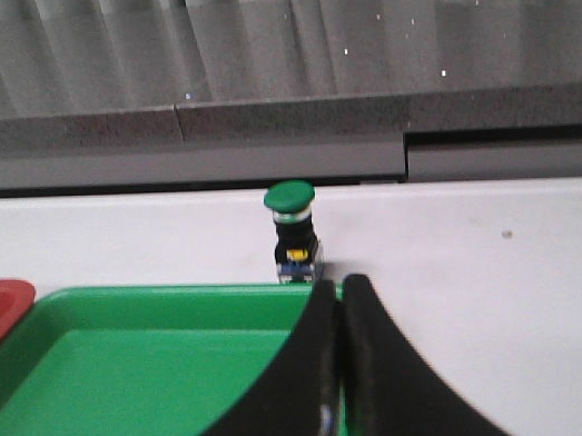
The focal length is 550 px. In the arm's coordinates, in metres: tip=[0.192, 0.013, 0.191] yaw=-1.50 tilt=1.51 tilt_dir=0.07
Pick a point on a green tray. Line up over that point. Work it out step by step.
Green tray: pixel (130, 366)
Spot straight below the gripper: below the image
Gap right in the image ≈ -0.164 m
Gap up in the image ≈ 0.193 m
Image right, in the arm's axes = (cos(yaw), sin(yaw)) = (cos(-1.50), sin(-1.50)) = (0.071, -0.997)
Image up, in the arm's axes = (-sin(yaw), cos(yaw)) = (0.997, 0.071)
Move = gap right × image right + gap up × image up = -0.164 × (0.071, -0.997) + 0.193 × (0.997, 0.071) = (0.181, 0.177) m
New position = tip + move = (0.192, 0.013) + (0.181, 0.177) = (0.373, 0.190) m
Length of the move = √(0.181² + 0.177²) = 0.253 m
Already lined up (within 0.02 m)? 0.253 ≥ 0.02, so no
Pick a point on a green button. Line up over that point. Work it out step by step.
Green button: pixel (291, 196)
Spot straight below the gripper: below the image
Gap right in the image ≈ -0.049 m
Gap up in the image ≈ 0.262 m
Image right, in the arm's axes = (cos(yaw), sin(yaw)) = (cos(-1.50), sin(-1.50)) = (0.071, -0.997)
Image up, in the arm's axes = (-sin(yaw), cos(yaw)) = (0.997, 0.071)
Move = gap right × image right + gap up × image up = -0.049 × (0.071, -0.997) + 0.262 × (0.997, 0.071) = (0.258, 0.067) m
New position = tip + move = (0.192, 0.013) + (0.258, 0.067) = (0.450, 0.080) m
Length of the move = √(0.258² + 0.067²) = 0.267 m
Already lined up (within 0.02 m)? 0.267 ≥ 0.02, so no
